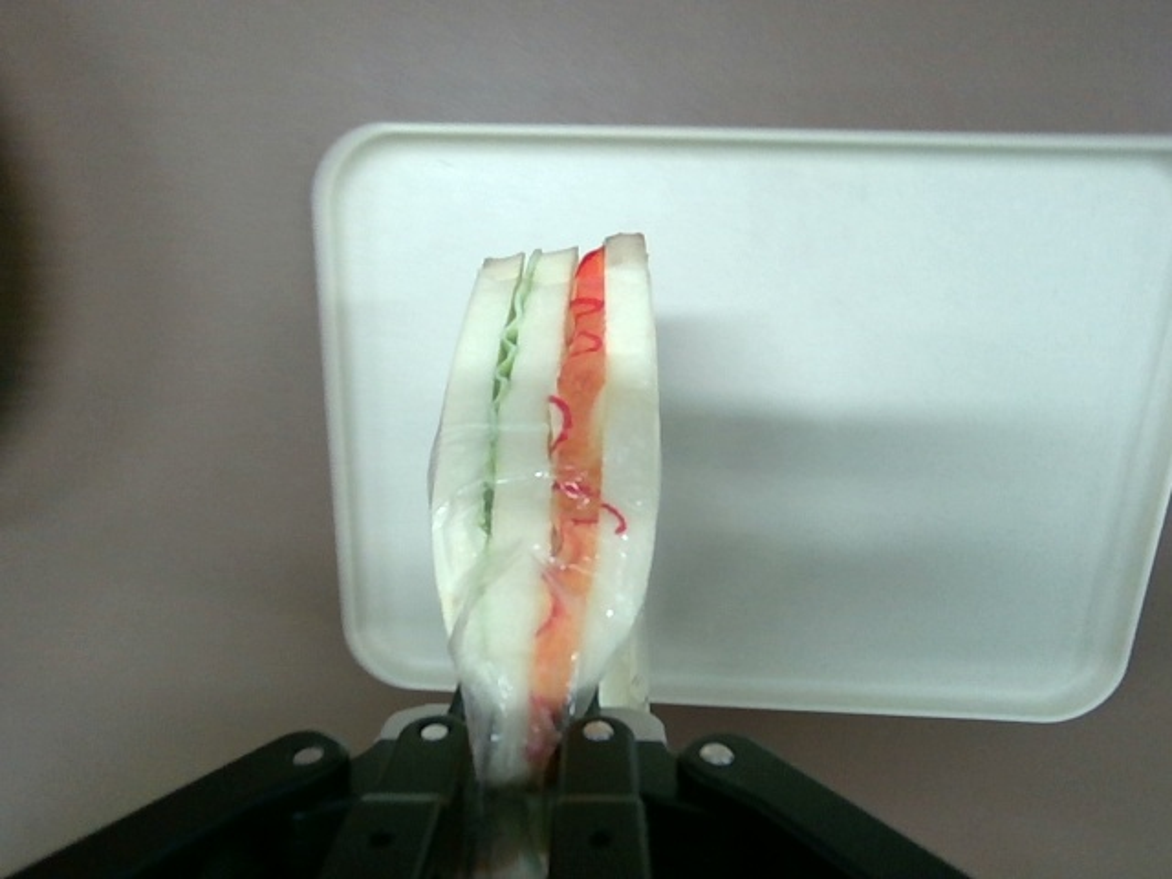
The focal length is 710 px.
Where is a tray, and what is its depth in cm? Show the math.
Pixel: (879, 423)
Edge pixels: (734, 705), (745, 130)
Span in the image = √((745 - 734)² + (705 - 130)²) = 575 px
Real span ≈ 27.2 cm
Distance from the camera = focal length × real span / span in the image = 710 × 27.2 / 575 = 33.6 cm
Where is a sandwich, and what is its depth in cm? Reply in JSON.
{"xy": [546, 497], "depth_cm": 15.2}
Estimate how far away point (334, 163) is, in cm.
30.7
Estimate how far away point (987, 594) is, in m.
0.340
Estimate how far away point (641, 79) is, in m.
0.292
